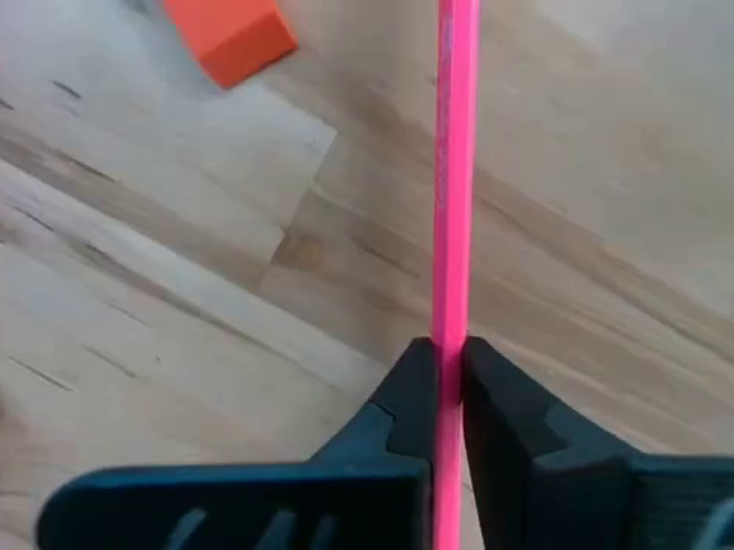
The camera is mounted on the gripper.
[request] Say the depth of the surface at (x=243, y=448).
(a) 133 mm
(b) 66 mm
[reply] a
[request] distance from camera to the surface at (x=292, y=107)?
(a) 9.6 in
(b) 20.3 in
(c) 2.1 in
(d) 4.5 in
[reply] d
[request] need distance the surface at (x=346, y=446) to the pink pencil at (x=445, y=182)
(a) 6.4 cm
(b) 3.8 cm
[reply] a
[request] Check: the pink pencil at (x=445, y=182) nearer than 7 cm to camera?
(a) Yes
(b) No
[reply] b
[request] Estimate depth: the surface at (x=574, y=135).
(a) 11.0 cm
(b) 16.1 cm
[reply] a
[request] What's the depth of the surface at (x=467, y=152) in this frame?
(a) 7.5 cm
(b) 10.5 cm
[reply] b
